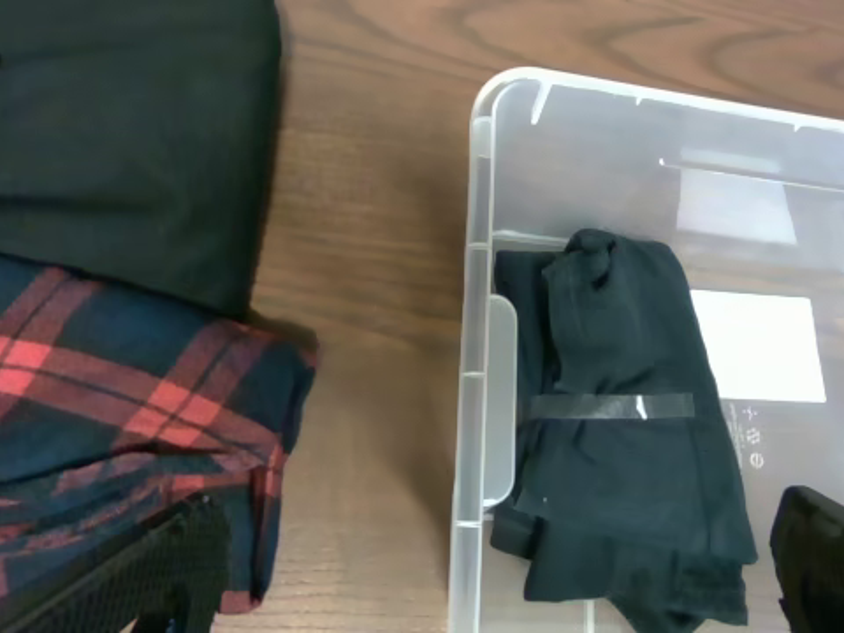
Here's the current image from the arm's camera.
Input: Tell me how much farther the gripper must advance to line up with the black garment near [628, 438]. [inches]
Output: Around 6.7 in forward.
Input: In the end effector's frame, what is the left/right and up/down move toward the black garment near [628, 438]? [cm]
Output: Move 7.3 cm right and 11.7 cm down.
